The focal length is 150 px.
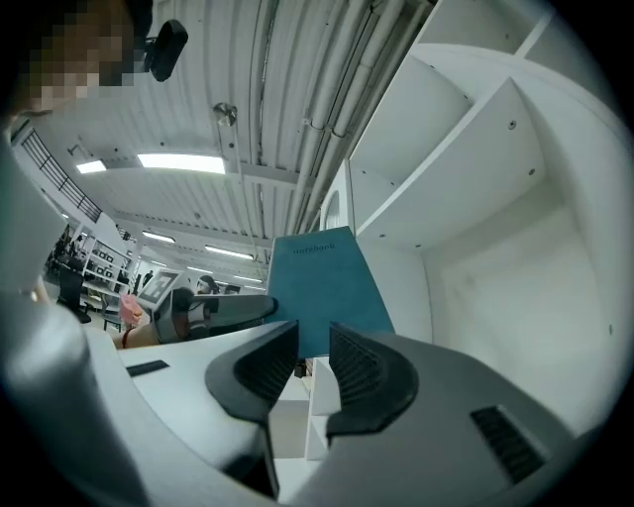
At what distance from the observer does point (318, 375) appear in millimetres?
439

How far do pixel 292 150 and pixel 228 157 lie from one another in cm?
78.7

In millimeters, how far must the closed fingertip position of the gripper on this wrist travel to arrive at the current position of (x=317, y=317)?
61

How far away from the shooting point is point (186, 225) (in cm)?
296.8

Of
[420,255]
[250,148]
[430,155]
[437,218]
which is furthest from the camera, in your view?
[250,148]

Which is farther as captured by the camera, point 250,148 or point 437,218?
point 250,148

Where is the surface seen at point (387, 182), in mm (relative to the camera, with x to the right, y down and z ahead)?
(274, -260, 507)

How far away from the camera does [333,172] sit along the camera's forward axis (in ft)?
4.14

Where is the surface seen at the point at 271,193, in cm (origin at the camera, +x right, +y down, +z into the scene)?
(-63.6, -84.4, 207.0)

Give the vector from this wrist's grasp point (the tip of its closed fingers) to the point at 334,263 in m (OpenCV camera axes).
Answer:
(0.033, -0.035, 0.101)

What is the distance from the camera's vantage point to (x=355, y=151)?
447 mm

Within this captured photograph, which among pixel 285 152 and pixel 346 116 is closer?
pixel 346 116

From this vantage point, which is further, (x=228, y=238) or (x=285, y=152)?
(x=228, y=238)

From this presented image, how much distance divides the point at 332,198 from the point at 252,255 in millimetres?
3274

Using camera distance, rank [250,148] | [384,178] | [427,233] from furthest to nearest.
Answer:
[250,148] > [384,178] > [427,233]

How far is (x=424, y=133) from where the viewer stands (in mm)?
335

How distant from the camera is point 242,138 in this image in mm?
1275

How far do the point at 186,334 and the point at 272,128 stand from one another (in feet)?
5.66

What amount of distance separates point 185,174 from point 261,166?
4.273ft

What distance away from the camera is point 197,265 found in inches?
176.04

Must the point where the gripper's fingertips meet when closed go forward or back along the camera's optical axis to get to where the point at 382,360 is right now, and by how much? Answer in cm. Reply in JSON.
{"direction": "back", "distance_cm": 5.2}

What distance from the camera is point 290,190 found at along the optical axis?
1.99 m

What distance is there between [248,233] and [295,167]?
204.9 centimetres

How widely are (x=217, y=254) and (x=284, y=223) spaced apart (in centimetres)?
250.2

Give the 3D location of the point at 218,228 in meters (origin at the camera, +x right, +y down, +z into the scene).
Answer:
(-2.202, -0.521, 3.046)

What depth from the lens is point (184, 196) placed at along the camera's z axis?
211.5 cm

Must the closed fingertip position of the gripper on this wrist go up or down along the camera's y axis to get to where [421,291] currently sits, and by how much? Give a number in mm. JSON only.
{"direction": "down", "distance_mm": 58}
